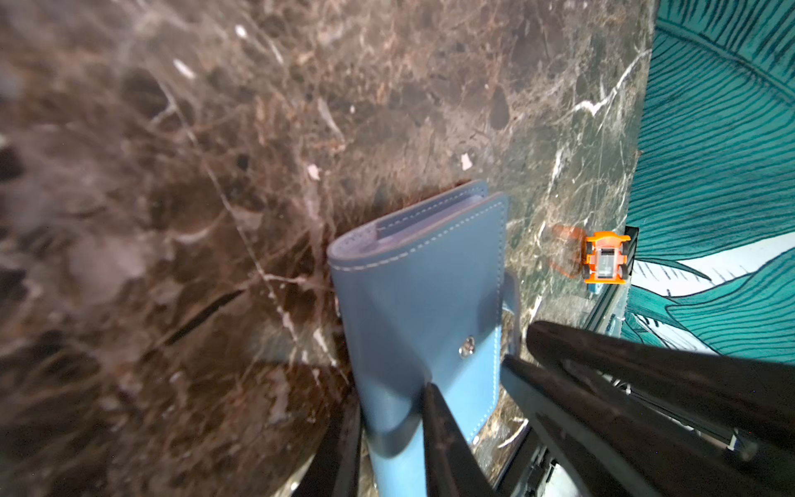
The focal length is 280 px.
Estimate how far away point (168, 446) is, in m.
0.062
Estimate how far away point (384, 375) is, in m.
0.080
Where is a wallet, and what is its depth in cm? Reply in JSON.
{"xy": [423, 283], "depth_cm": 8.1}
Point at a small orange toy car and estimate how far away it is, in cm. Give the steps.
Pixel: (605, 245)
Endpoints: (604, 283), (608, 231)
Apparent span = sqrt((608 - 604)^2 + (283 - 231)^2) = 52 px
Physical span: about 4.5 cm
Depth = focal length * physical span / apparent span = 280 * 4.5 / 52 = 24.2 cm
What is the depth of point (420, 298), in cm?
8.1
